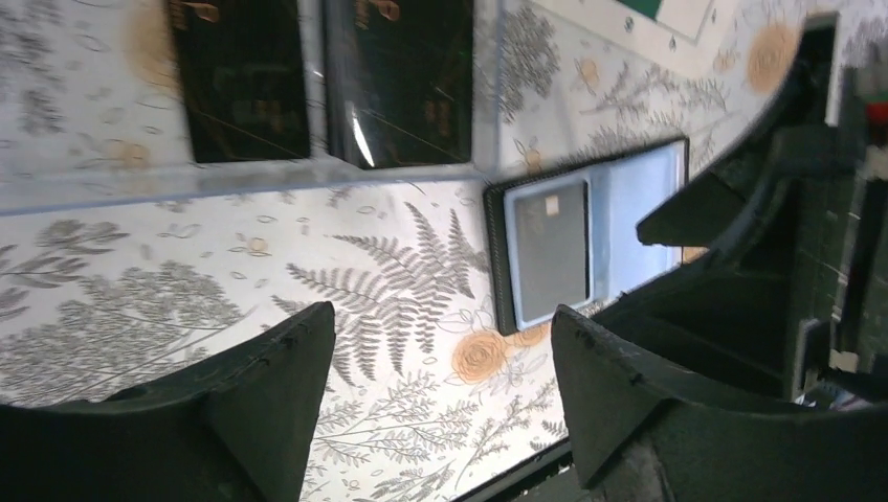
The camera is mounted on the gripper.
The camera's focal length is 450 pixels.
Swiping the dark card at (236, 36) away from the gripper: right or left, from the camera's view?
left
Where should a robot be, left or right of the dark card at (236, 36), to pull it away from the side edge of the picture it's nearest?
right
